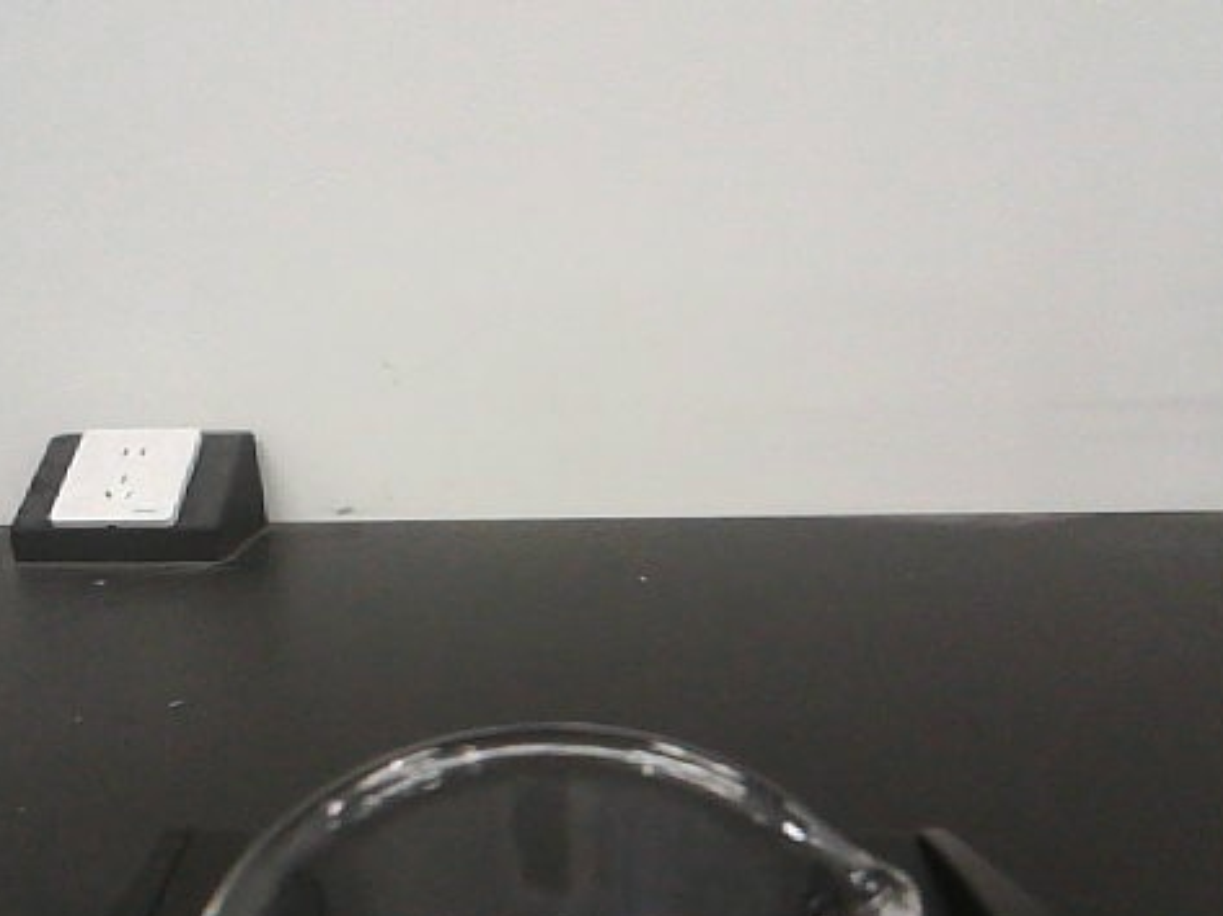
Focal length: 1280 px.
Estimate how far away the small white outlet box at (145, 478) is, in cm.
90.1
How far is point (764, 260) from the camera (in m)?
0.801
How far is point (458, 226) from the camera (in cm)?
82.2
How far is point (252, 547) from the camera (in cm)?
85.8
